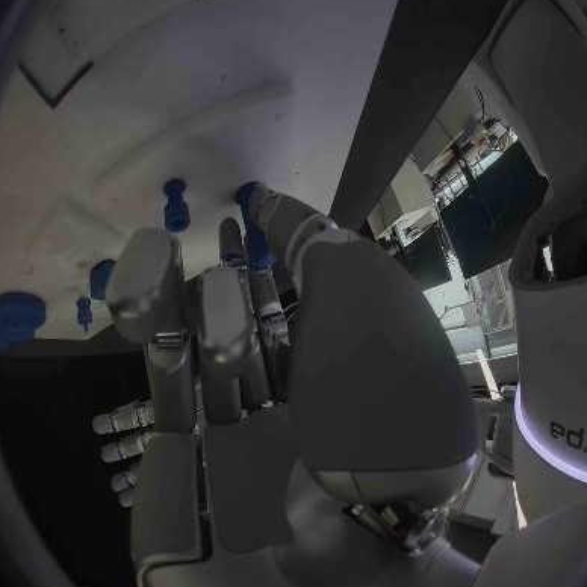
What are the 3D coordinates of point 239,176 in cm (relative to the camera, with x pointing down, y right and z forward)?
(-5.7, -3.3, 11.3)

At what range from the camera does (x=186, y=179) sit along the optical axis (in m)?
0.095

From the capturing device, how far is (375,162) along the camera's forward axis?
174mm

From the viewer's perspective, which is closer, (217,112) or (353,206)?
(217,112)

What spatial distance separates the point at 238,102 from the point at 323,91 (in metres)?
0.046

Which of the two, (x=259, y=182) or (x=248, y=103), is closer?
(x=248, y=103)

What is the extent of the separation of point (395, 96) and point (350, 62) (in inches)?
2.04

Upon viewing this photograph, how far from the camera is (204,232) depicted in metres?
0.152

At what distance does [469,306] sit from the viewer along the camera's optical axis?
93.04 inches

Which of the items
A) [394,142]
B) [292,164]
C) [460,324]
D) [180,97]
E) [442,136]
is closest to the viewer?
[180,97]

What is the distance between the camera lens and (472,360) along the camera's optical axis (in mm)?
2518

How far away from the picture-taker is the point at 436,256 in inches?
49.34

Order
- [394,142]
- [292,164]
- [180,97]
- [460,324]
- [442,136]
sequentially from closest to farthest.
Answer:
[180,97]
[292,164]
[394,142]
[442,136]
[460,324]

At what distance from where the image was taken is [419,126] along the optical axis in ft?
0.456

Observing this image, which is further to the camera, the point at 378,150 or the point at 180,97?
the point at 378,150

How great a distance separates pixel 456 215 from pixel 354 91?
1.137 meters

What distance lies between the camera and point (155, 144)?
0.227ft

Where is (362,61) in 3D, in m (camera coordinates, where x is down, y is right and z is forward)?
(-0.095, 0.034, 0.073)

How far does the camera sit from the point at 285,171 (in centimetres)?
13.0

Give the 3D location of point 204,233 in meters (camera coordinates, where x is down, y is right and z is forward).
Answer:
(-0.038, -0.072, 0.153)

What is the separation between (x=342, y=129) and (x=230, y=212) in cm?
9.3

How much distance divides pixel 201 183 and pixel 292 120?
0.058 m

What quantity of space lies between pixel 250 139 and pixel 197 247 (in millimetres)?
103
